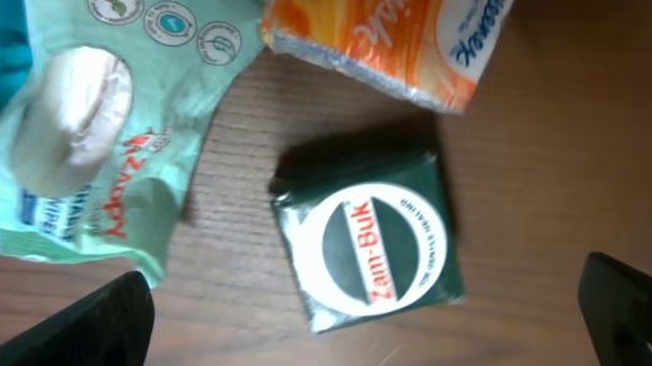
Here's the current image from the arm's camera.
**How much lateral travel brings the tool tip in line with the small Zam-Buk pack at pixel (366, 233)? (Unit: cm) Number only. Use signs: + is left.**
-0.4

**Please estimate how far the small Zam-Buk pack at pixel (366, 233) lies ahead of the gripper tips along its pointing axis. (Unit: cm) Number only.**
5.4

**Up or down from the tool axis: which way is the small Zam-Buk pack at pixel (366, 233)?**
down

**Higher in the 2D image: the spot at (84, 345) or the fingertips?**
the fingertips

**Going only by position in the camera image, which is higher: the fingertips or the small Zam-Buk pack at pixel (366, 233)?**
the small Zam-Buk pack at pixel (366, 233)

